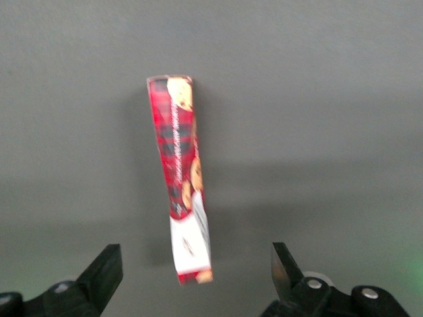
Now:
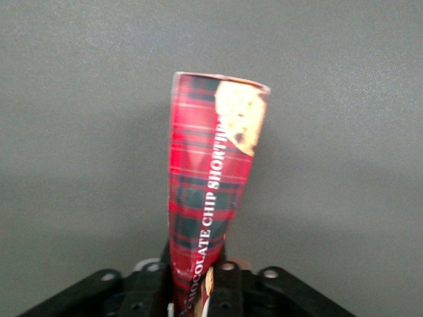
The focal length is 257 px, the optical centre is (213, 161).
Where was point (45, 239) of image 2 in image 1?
[98, 173]
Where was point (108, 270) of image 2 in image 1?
on the gripper
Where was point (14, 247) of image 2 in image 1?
[82, 181]
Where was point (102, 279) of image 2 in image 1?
on the gripper
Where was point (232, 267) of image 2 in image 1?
on the gripper
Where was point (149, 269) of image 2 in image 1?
on the gripper
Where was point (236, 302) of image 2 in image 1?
on the gripper
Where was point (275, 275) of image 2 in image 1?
on the gripper
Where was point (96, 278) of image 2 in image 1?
on the gripper
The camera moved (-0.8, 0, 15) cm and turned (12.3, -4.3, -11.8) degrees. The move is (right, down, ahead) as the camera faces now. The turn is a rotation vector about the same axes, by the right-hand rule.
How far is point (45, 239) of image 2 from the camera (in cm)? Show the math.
Match in image 1: (98, 173)
Lens distortion: small
With the camera's turn undone = (98, 173) rotated by (-12.3, 4.3, 11.8) degrees = (112, 206)
Parallax in x = 112 − 45 = 67 px
Pixels from centre = 112 − 213 = -101 px
Depth = (focal length × move right − pixels from centre × move ahead) ÷ parallax = (257 × (-0.8) − (-101) × 15) ÷ 67 = (-205.6 − (-1515)) ÷ 67 = 1309.4 ÷ 67 = 19.5 cm
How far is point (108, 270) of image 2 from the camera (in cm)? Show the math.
Match in image 1: it moves with the camera, so can't triangulate
Depth ≈ 11.2 cm
